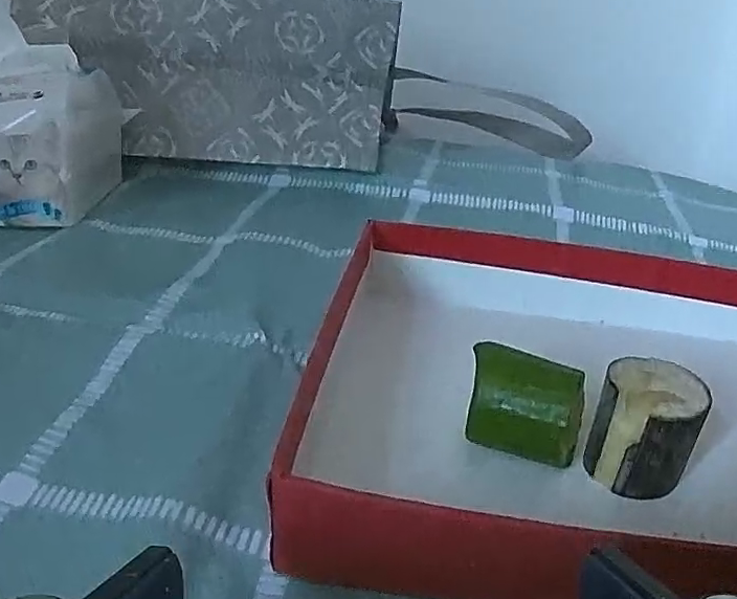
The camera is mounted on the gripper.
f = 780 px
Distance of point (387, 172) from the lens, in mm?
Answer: The depth is 536 millimetres.
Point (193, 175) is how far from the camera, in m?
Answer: Roughly 0.509 metres.
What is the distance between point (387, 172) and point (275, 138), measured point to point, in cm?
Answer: Looks like 8.1 centimetres.
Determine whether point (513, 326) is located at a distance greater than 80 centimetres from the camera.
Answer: no
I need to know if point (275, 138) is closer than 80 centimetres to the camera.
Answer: yes
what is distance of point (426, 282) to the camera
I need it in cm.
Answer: That's 35.7 centimetres.
